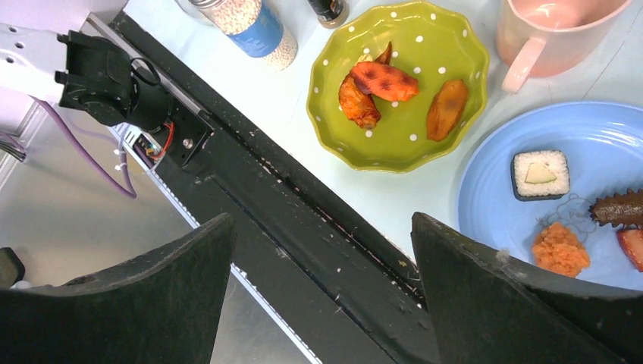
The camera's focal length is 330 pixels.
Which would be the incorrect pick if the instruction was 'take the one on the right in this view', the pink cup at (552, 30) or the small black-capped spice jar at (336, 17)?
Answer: the small black-capped spice jar
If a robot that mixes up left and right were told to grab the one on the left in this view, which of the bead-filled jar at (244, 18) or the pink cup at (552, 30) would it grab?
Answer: the pink cup
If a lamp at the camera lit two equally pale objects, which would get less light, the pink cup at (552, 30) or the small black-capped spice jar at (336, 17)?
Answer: the small black-capped spice jar
